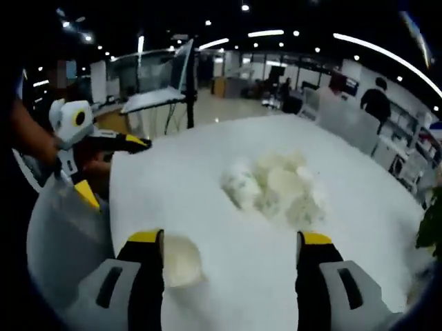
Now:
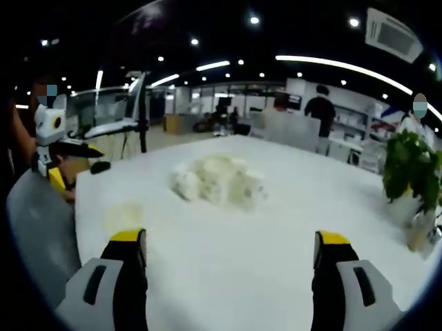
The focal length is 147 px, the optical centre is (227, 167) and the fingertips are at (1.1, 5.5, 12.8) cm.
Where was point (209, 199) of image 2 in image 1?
[265, 211]
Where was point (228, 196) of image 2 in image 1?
[286, 211]
